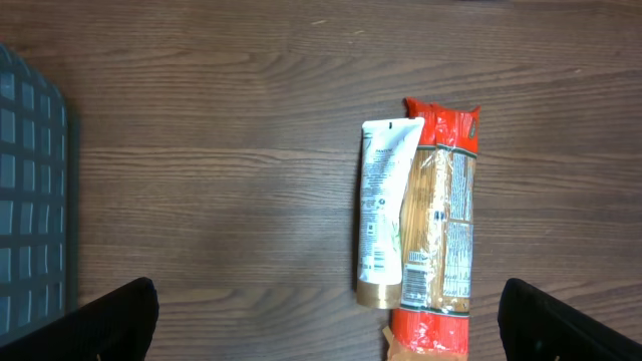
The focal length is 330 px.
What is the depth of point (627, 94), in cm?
44.5
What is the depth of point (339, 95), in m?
0.407
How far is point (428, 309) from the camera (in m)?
0.349
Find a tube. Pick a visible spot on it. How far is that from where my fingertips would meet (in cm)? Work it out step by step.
Where the fingertips would meet: at (320, 296), depth ≈ 9.5 cm
Tube: at (391, 135), depth ≈ 37.3 cm
Forward = object depth − fingertip depth = 37.3 − 9.5 = 27.8 cm
Right of the fingertips ≈ 7.9 cm
Down from the fingertips ≈ -8.6 cm
Distance = √(forward² + right² + down²) = √(27.8² + 7.9² + (-8.6)²) = 30.2 cm
